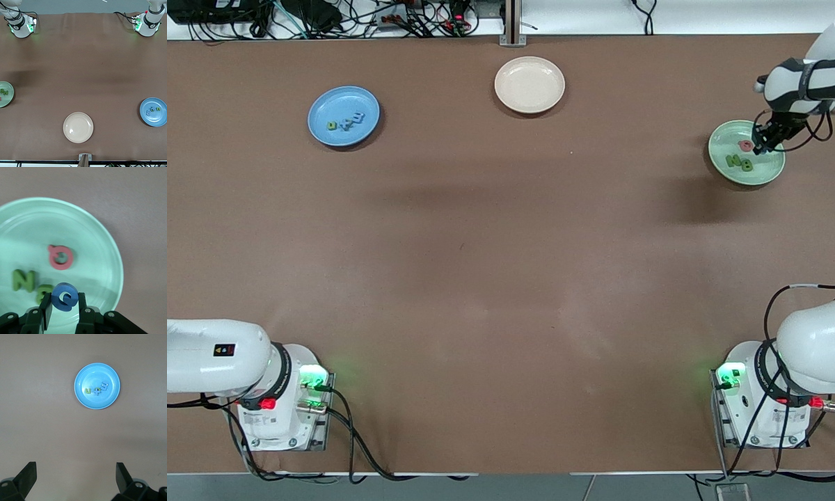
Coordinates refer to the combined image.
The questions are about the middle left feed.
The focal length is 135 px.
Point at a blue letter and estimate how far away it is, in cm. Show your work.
Pixel: (64, 297)
Edge pixels: (57, 308), (72, 285)
Span in the image = sqrt((72 - 57)^2 + (308 - 285)^2) = 27 px
Real span: about 3.1 cm
Distance = focal length * real span / span in the image = 135 * 3.1 / 27 = 15.5 cm
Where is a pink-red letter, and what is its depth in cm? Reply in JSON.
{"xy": [61, 257], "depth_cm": 18.3}
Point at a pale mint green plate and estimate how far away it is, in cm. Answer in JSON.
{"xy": [93, 236], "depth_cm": 17.1}
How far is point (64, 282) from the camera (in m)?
0.152
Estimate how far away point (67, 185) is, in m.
0.166
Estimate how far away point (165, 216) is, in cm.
17.0
